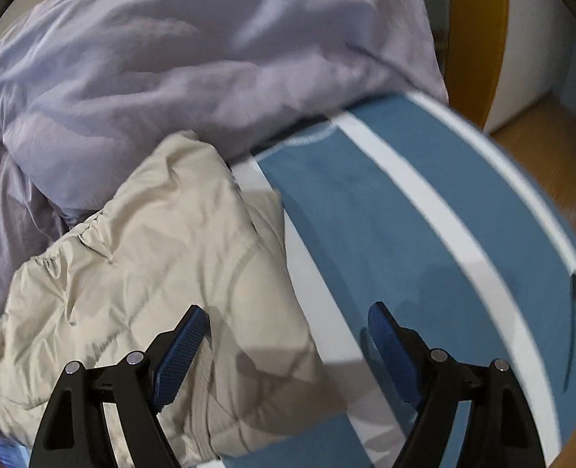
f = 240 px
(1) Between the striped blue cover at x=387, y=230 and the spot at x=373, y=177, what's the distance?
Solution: 2.3 inches.
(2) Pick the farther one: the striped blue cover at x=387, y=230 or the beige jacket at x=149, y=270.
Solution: The striped blue cover.
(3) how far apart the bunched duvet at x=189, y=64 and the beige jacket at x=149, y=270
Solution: 7.5 inches.
